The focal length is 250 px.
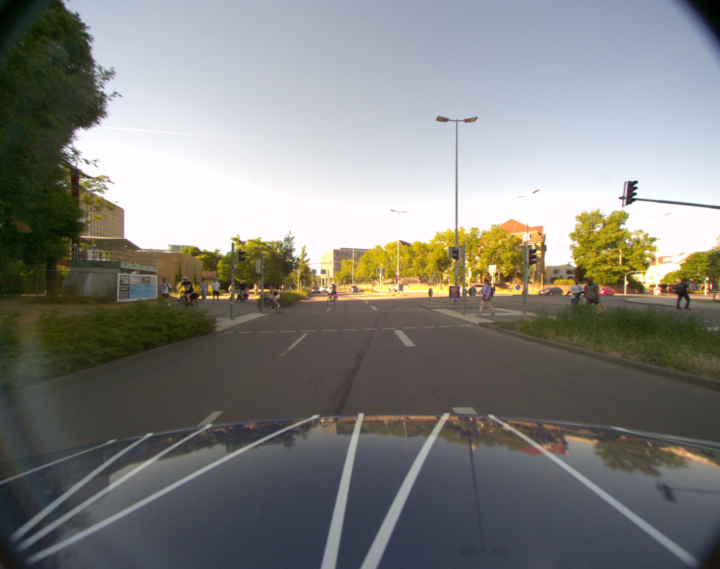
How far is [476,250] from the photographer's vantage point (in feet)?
229

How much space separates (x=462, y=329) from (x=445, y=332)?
99 cm

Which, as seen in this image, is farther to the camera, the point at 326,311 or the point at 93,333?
the point at 326,311

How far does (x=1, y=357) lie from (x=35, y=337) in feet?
2.23

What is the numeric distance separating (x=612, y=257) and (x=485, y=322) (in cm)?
7481

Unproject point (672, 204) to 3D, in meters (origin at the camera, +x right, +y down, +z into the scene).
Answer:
(15.29, -4.09, 12.44)

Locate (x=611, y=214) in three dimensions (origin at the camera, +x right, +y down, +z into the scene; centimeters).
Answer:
(7472, -2172, 7550)

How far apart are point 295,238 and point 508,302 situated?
1872 cm

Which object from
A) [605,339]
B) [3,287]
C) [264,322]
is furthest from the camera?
[3,287]

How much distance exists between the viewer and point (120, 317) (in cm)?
611

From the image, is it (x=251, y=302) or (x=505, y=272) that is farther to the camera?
(x=505, y=272)

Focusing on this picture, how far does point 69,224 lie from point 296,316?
10.3m

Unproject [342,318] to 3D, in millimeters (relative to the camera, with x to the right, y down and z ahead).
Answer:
(-929, 1563, 12676)

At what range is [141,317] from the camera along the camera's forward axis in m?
6.06

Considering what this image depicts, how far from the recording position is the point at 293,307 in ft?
63.1

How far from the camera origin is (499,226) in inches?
2725

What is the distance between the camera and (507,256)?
64.9m

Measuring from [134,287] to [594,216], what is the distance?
9613cm

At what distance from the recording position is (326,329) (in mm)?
9631

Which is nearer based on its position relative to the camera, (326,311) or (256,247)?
(326,311)

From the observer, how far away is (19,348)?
13.6ft

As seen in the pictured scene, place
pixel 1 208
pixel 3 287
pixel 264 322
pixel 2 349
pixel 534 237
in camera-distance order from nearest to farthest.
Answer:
pixel 1 208 → pixel 2 349 → pixel 264 322 → pixel 3 287 → pixel 534 237

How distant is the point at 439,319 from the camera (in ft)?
38.1
